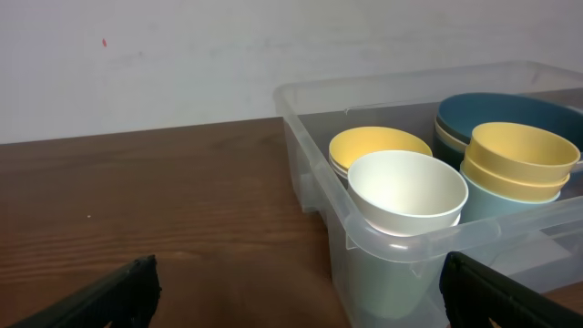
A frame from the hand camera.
Does the yellow bowl near x=363, y=140 lie left or right of the jaws? Answer: Right.
Does the dark blue bowl near x=468, y=109 lie left or right of the jaws? Answer: Right.
Does the container near x=496, y=242 lie left or right of the jaws? Answer: Right.
How far forward until the jaws are level with the dark blue bowl near x=468, y=109? Measure in cm. Round it. Answer: About 33 centimeters.
After a 3 centimeters push forward along its pointing axis, is the end effector still shy of the container near x=496, y=242? Answer: Yes.
What's the camera's distance to the yellow bowl near x=363, y=140? Measure in cm. Round it. Answer: About 38 centimeters.
